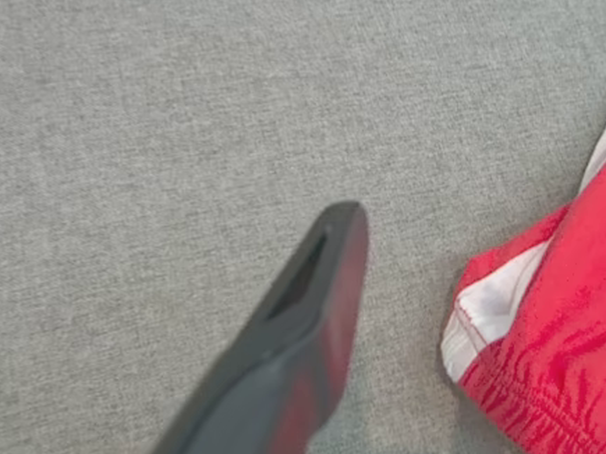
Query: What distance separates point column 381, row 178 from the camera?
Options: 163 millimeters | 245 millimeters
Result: 245 millimeters
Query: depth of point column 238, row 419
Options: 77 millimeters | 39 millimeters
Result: 77 millimeters
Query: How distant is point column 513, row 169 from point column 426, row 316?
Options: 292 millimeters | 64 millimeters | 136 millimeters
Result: 64 millimeters
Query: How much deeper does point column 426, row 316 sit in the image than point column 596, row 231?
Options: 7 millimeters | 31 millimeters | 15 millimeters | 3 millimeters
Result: 31 millimeters
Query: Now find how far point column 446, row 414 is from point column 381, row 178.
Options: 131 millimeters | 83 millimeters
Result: 83 millimeters
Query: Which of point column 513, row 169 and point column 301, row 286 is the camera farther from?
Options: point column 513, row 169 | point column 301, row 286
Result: point column 513, row 169
